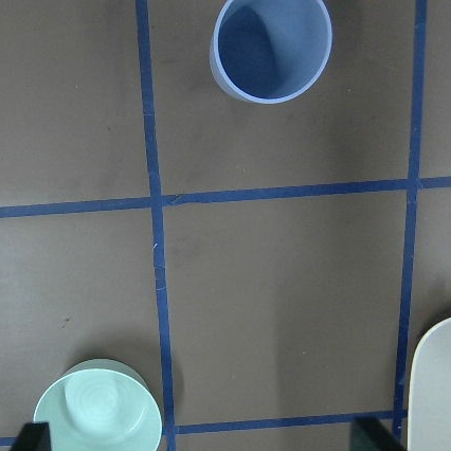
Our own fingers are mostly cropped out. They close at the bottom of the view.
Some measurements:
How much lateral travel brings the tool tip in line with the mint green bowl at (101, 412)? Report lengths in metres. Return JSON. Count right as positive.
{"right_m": -0.073}
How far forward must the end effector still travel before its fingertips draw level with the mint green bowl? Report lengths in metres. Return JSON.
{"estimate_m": 0.324}
